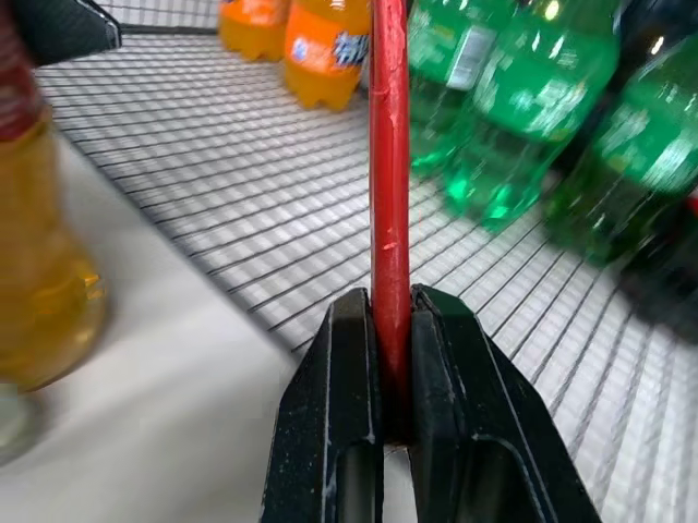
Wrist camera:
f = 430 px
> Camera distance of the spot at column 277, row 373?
15.9 centimeters.
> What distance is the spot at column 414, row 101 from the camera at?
28.0 centimeters.
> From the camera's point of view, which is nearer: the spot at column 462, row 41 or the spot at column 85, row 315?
The spot at column 85, row 315.
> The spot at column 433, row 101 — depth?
27.4 centimeters.
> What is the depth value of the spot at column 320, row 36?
30.0 centimeters.
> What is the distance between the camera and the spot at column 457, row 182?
27.8 centimeters.
